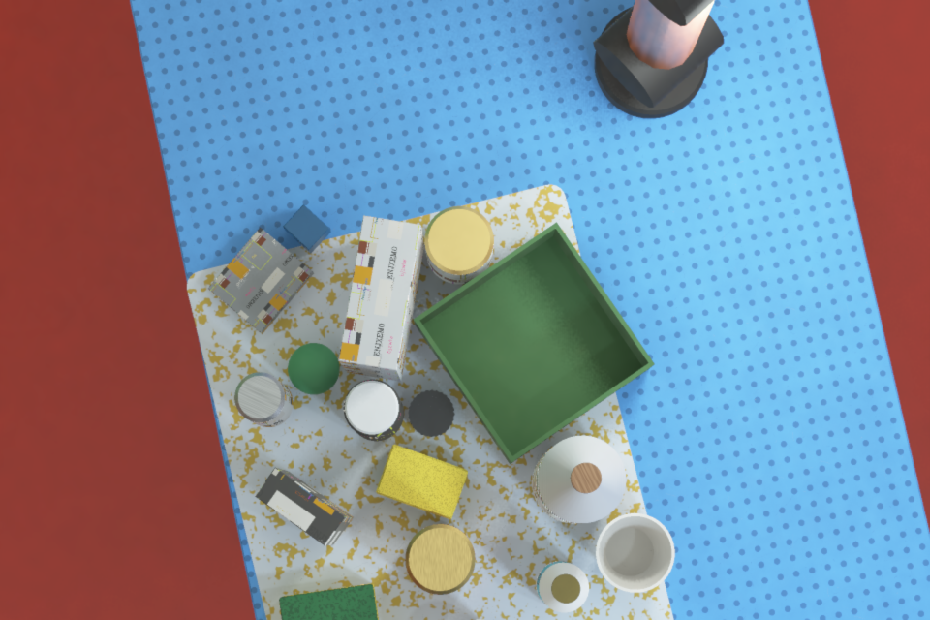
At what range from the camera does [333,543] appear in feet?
8.633

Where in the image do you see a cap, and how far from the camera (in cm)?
(431,413), 265.6 cm

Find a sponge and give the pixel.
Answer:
(421, 481)

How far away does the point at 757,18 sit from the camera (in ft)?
8.916

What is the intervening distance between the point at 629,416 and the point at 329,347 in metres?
0.339

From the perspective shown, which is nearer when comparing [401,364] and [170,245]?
[401,364]

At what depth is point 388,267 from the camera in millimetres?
2495

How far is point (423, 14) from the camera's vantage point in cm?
271.7

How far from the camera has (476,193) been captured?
2.700 metres

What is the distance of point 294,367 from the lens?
2633mm

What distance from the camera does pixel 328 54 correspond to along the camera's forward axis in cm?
271.3

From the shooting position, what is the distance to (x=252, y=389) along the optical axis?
254.5 cm

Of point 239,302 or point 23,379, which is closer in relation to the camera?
point 239,302

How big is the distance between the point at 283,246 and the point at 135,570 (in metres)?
1.065

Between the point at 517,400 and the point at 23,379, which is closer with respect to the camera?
the point at 517,400

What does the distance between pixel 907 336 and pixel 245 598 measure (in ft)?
3.467

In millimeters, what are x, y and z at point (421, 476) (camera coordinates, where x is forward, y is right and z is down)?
(2638, -47, 180)

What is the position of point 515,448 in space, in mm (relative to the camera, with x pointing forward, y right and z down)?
(2671, 56, 152)

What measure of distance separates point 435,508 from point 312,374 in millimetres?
197
